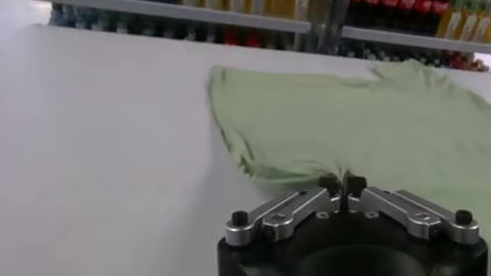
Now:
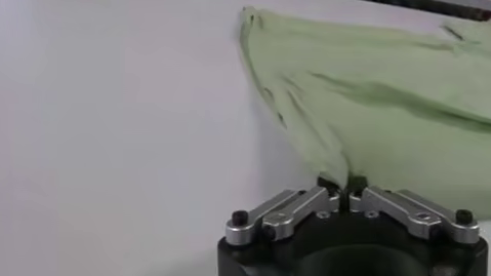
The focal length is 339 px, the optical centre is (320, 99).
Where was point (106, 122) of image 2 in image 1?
[115, 149]
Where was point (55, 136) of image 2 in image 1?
[85, 158]
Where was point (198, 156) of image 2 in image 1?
[172, 167]
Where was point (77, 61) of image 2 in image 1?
[95, 111]
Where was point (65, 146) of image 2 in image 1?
[91, 163]
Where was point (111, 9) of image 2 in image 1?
[116, 74]
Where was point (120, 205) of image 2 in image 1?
[125, 194]
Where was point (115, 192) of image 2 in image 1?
[122, 187]
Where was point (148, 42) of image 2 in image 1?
[142, 96]
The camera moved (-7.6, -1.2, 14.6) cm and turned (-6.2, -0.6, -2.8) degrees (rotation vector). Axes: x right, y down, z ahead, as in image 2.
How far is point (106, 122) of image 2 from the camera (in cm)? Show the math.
In image 1: (115, 149)
Lens distortion: small
Without the rotation = (115, 149) rotated by (6.2, 0.6, 2.8) degrees = (120, 102)
Shift in y = 102 − 122 = -20 px
Pixels from centre = 102 − 99 = 3 px
Depth = (focal length × move down − pixels from centre × move ahead) / shift = (339 × (-1.2) − 3 × 14.6) / (-20) = (-406.8 − 43.8) / (-20) = -450.6 / (-20) = 22.5 cm
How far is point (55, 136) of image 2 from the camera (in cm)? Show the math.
In image 1: (85, 158)
Lens distortion: small
Without the rotation = (85, 158) rotated by (6.2, 0.6, 2.8) degrees = (91, 109)
Shift in x = 91 − 55 = 36 px
Pixels from centre = 91 − 320 = -229 px
Depth = (focal length × move right − pixels from centre × move ahead) / shift = (339 × (-7.6) − (-229) × 14.6) / 36 = (-2576.4 − (-3343.4)) / 36 = 767 / 36 = 21.3 cm
